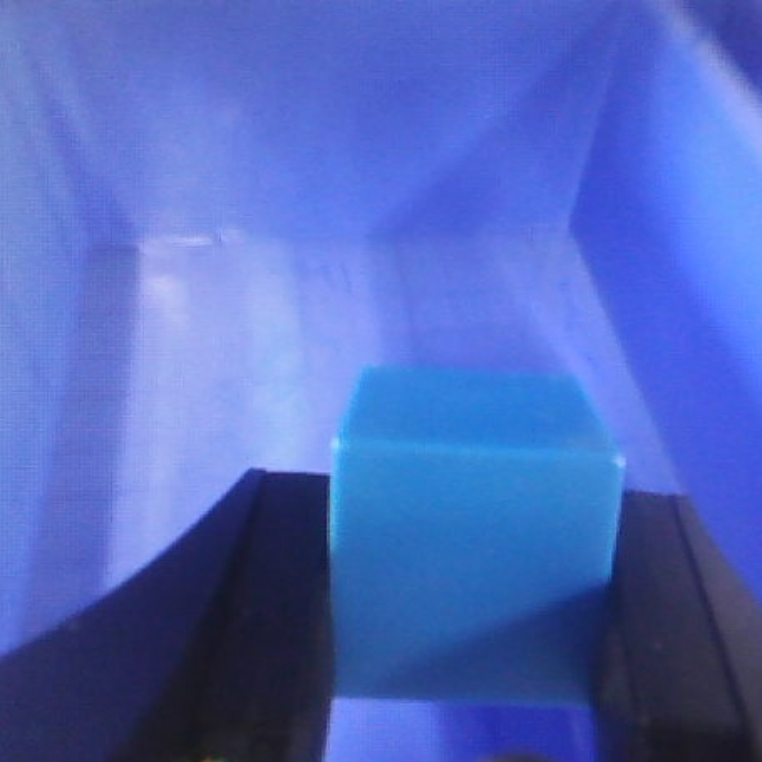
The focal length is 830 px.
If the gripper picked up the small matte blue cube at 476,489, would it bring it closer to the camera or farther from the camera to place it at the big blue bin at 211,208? Farther
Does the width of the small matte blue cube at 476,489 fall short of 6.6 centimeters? Yep
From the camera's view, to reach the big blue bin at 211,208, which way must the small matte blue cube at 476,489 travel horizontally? Left
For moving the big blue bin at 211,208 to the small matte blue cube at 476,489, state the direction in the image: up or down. Down
